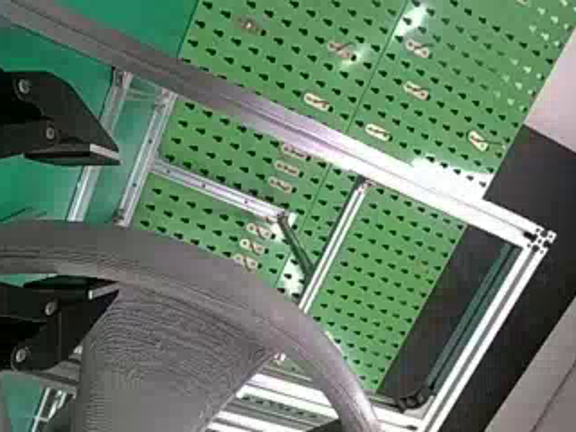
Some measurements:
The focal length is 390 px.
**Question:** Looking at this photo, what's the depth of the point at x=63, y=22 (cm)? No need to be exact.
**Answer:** Approximately 22 centimetres

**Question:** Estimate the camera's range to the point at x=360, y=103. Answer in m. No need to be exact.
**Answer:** Approximately 1.10 metres

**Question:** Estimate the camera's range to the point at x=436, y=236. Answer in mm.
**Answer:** Approximately 1248 millimetres

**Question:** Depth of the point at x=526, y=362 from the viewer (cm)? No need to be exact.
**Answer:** Approximately 153 centimetres

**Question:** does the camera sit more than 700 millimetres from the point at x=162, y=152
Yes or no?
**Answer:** Yes

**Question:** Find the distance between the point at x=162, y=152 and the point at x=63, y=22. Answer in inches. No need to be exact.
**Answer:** Approximately 34 inches

